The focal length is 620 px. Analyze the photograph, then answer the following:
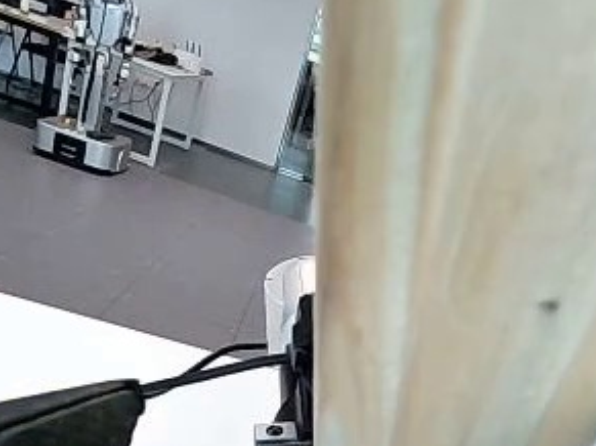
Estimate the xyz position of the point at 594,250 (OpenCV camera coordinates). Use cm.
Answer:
(3.2, 0.3, 6.4)

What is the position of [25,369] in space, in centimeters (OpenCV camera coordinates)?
(-27.0, 14.8, 64.2)

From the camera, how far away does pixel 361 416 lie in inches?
3.07

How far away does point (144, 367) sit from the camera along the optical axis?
2.315 ft

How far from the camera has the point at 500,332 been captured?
6.7 cm

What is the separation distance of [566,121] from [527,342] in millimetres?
26

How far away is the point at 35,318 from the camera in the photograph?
0.743 m

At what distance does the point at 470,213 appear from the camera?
0.060 metres

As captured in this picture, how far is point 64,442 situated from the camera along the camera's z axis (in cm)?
7.5

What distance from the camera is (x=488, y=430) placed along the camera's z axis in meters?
0.076

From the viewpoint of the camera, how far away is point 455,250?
0.205 feet

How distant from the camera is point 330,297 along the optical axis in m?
0.072

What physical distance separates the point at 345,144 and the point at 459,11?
15 millimetres

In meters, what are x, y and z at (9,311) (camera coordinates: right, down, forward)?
(-0.323, 0.105, 0.742)

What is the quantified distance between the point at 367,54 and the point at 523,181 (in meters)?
0.019
